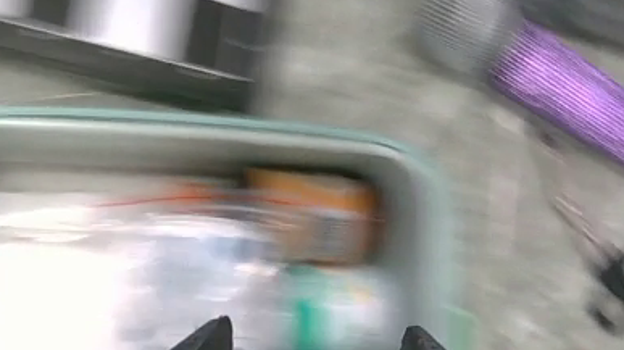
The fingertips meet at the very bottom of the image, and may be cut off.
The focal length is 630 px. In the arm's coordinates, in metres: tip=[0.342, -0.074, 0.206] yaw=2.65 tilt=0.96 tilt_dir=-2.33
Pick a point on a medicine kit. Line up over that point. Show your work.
Medicine kit: pixel (62, 241)
Spot straight below the gripper: (212, 306)
Error right in the image ≈ -0.065 m
Error up in the image ≈ 0.029 m
Image right, in the arm's axes = (cos(yaw), sin(yaw)) = (cos(2.65), sin(2.65)) = (-0.882, 0.472)
Image up, in the arm's axes = (-sin(yaw), cos(yaw)) = (-0.472, -0.882)
Move = error right × image right + error up × image up = -0.065 × (-0.882, 0.472) + 0.029 × (-0.472, -0.882) = (0.044, -0.056) m
Goal = tip + move = (0.342, -0.074) + (0.044, -0.056) = (0.386, -0.130) m
Distance to move = √(0.044² + (-0.056)²) = 0.071 m
Lined up before moving (within 0.02 m)? 0.071 ≥ 0.02, so no
